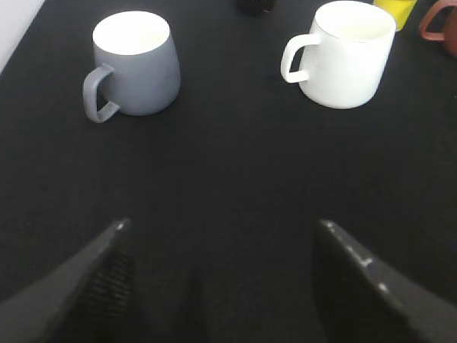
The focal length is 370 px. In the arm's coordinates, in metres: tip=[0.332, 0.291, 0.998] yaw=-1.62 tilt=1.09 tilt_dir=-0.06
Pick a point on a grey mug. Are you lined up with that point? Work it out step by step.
Grey mug: at (134, 64)
Where the gripper would land if it went straight down: below the picture
Offset right in the picture ≈ -0.077 m
Offset up in the picture ≈ 0.243 m
Picture right, in the arm's axes = (cos(yaw), sin(yaw)) = (cos(-1.62), sin(-1.62)) = (-0.049, -0.999)
Picture up, in the arm's axes = (-sin(yaw), cos(yaw)) = (0.999, -0.049)
Move = offset right * picture right + offset up * picture up = -0.077 * (-0.049, -0.999) + 0.243 * (0.999, -0.049) = (0.247, 0.065) m
Goal = tip + move = (0.332, 0.291) + (0.247, 0.065) = (0.579, 0.356) m
Length of the move = sqrt(0.247^2 + 0.065^2) = 0.255 m
Lined up (within 0.02 m)? 0.255 >= 0.02, so no
